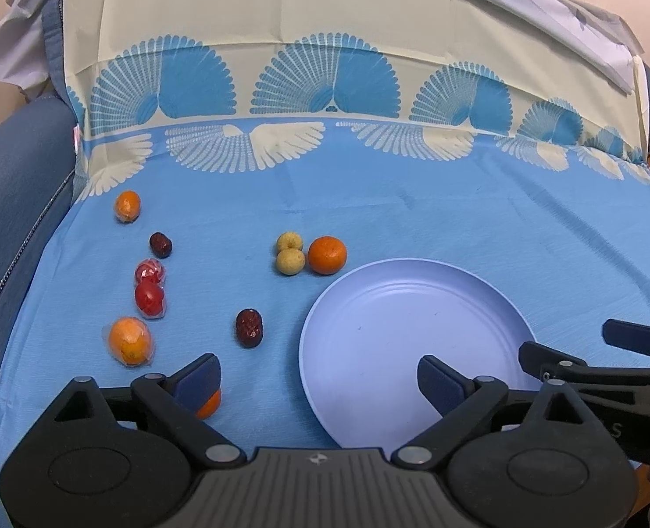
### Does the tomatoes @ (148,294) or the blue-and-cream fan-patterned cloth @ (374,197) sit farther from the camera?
the blue-and-cream fan-patterned cloth

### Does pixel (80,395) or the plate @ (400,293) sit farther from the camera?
the plate @ (400,293)

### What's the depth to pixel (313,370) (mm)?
231 millimeters

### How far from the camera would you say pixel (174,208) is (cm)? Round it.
39 centimeters

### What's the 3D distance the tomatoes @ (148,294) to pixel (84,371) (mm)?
96 millimeters

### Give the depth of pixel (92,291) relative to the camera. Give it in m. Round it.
0.28 meters

